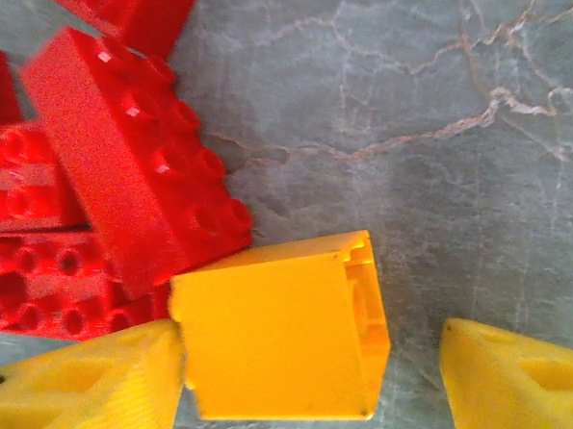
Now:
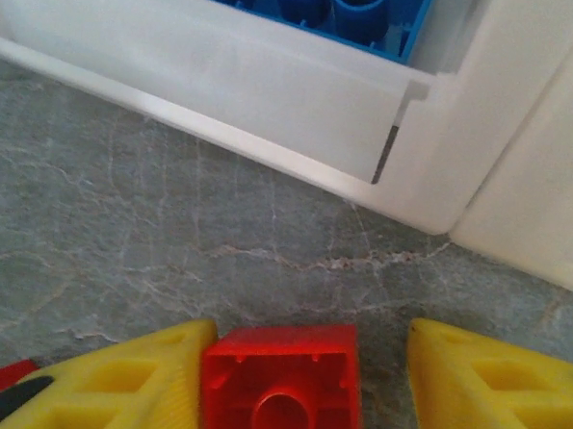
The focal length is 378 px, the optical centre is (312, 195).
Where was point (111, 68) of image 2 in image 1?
out of view
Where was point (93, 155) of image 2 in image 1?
out of view
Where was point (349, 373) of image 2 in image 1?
moved
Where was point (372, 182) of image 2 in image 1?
out of view
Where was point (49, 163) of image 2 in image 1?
out of view
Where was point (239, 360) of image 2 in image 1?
moved
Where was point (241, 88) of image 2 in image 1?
out of view
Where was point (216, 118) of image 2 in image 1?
out of view
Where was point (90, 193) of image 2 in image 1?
out of view
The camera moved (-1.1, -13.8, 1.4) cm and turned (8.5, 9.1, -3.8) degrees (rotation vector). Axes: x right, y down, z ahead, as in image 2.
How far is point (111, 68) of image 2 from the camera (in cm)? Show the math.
Same point in image 1: out of view, so can't triangulate
Estimated depth ~ 7.7 cm
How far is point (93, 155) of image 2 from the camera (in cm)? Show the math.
Same point in image 1: out of view, so can't triangulate
Estimated depth ~ 11.5 cm
